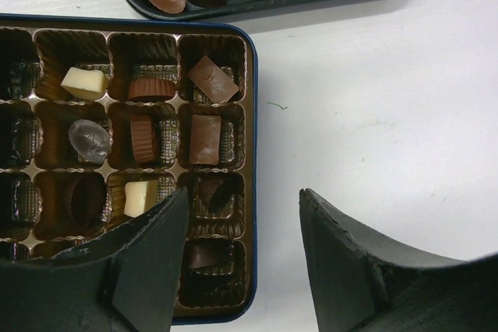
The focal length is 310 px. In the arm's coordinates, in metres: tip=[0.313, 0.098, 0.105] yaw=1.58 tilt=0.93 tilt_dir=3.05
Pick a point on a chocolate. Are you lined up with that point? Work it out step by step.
Chocolate: at (208, 77)
Spot straight below the gripper: (231, 186)
Offset right in the image ≈ -0.016 m
Offset up in the image ≈ 0.078 m
Image right, in the arm's axes = (cos(yaw), sin(yaw)) = (cos(1.58), sin(1.58)) = (-0.009, 1.000)
Image up, in the arm's axes = (-sin(yaw), cos(yaw)) = (-1.000, -0.009)
Move = offset right × image right + offset up × image up = -0.016 × (-0.009, 1.000) + 0.078 × (-1.000, -0.009) = (-0.078, -0.017) m
Target = tip + move = (0.313, 0.098) + (-0.078, -0.017) = (0.235, 0.081) m
Distance to move = √((-0.078)² + (-0.017)²) = 0.080 m
Lined up (within 0.02 m)? 0.080 ≥ 0.02, so no
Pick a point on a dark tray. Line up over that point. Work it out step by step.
Dark tray: at (238, 3)
Spot straight below the gripper: (231, 186)
Offset right in the image ≈ 0.006 m
Offset up in the image ≈ 0.141 m
Image right, in the arm's axes = (cos(yaw), sin(yaw)) = (cos(1.58), sin(1.58)) = (-0.009, 1.000)
Image up, in the arm's axes = (-sin(yaw), cos(yaw)) = (-1.000, -0.009)
Move = offset right × image right + offset up × image up = 0.006 × (-0.009, 1.000) + 0.141 × (-1.000, -0.009) = (-0.141, 0.005) m
Target = tip + move = (0.313, 0.098) + (-0.141, 0.005) = (0.172, 0.103) m
Distance to move = √((-0.141)² + 0.005²) = 0.141 m
Lined up before moving (within 0.02 m)? 0.141 ≥ 0.02, so no
